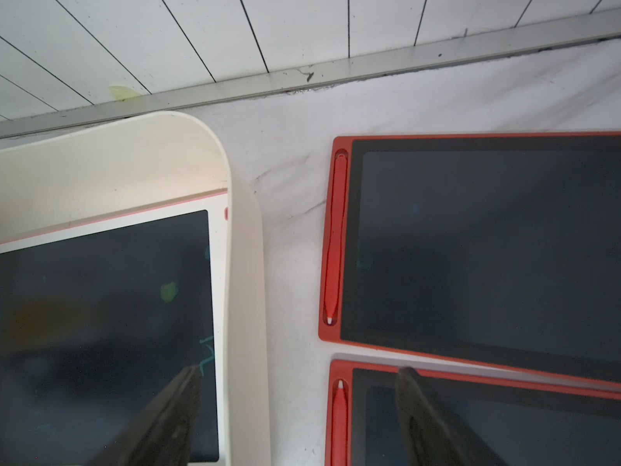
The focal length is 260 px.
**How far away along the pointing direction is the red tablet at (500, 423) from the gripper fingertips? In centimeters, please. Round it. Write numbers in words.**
Three centimetres.

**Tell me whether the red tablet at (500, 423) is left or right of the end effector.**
Right.

